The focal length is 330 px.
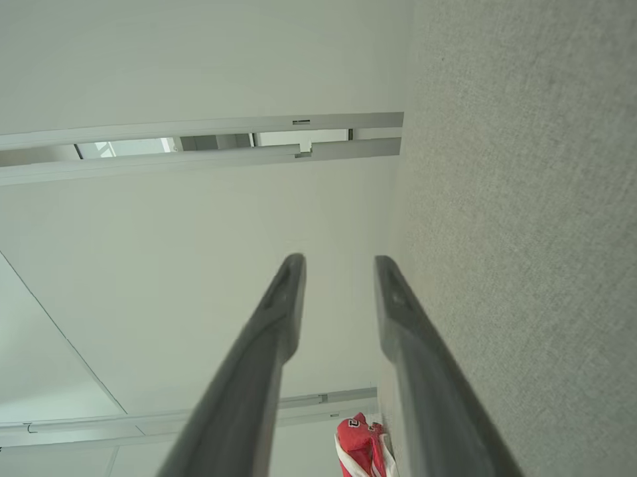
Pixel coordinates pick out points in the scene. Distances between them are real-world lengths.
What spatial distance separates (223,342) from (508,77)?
3.457ft

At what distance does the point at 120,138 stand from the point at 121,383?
2.957 feet

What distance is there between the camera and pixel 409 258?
1.189 ft

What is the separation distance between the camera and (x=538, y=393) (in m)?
0.172

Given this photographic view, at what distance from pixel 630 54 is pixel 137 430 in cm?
167.9

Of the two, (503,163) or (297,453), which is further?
(297,453)

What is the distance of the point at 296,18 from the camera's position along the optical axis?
1.871 feet

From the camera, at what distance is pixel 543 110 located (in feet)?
0.503

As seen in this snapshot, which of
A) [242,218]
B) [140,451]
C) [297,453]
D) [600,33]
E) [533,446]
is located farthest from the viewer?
[140,451]

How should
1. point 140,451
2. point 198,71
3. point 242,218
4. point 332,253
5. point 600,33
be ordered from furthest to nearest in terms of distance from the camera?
point 140,451, point 332,253, point 242,218, point 198,71, point 600,33

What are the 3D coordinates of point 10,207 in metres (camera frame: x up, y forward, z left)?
(0.072, 0.756, 0.714)

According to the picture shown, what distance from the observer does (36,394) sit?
3.795ft

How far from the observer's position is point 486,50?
19.7 centimetres

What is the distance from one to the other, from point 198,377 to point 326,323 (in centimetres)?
50.8

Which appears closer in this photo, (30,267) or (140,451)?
(30,267)

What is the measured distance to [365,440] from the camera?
579 mm

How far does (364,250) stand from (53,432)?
1.452 meters

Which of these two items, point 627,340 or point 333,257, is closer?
point 627,340

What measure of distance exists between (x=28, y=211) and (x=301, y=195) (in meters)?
0.639

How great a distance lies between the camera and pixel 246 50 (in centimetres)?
59.7

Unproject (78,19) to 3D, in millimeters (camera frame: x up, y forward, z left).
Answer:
(379, 554, 414)

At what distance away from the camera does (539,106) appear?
0.513 feet

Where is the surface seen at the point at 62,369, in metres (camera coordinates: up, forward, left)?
(-0.434, 1.080, 0.848)
